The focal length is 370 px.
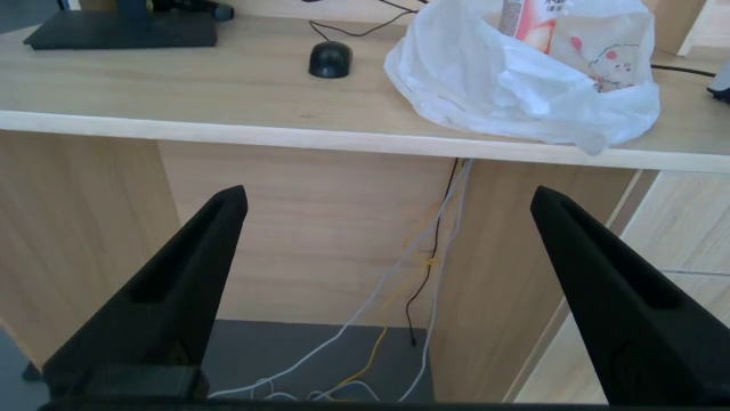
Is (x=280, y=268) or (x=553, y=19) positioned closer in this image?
(x=553, y=19)

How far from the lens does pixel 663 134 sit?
38.3 centimetres

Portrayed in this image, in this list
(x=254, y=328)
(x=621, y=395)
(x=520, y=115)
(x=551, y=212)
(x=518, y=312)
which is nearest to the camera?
(x=621, y=395)

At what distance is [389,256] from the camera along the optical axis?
40.32 inches

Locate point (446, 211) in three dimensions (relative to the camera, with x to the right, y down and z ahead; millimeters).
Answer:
(205, 0, 909)

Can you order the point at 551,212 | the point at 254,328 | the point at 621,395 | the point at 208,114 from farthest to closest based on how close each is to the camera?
the point at 254,328 > the point at 208,114 > the point at 551,212 > the point at 621,395

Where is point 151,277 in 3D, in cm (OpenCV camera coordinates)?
(-4.9, 1.5, 8.7)

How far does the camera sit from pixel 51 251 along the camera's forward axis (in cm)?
62.2

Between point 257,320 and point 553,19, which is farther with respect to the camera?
point 257,320

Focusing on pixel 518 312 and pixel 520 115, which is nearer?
pixel 520 115

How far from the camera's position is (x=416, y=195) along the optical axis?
89.9 centimetres

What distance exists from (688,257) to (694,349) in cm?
50.0

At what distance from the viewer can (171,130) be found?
345 millimetres

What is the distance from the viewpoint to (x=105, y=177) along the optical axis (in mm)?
685

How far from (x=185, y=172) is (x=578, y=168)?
2.625ft

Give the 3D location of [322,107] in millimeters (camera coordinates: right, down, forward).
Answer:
(-41, -105, 379)

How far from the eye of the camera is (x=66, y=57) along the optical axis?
18.17 inches

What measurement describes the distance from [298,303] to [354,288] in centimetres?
19.8

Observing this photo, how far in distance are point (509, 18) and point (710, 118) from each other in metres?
0.27

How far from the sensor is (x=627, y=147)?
1.166ft

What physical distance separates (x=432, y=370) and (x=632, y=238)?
2.683 ft

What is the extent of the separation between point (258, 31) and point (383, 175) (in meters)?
0.40

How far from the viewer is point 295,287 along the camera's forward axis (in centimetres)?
112.9
